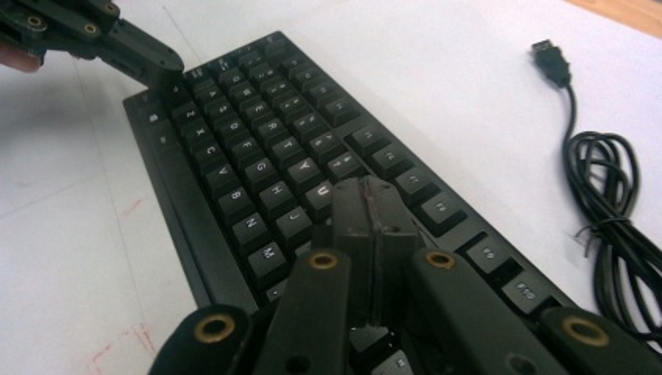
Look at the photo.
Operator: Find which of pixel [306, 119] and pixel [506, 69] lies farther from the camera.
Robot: pixel [506, 69]
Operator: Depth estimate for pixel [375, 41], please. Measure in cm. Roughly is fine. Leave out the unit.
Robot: 27
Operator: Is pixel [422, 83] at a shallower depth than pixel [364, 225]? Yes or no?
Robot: no
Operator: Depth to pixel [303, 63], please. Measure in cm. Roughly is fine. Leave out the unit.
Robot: 23
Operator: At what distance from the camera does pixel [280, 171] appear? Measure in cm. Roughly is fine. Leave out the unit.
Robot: 18
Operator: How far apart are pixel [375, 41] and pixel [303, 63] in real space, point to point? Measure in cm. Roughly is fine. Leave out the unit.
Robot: 8
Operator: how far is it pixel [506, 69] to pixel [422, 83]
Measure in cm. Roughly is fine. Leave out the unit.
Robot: 6
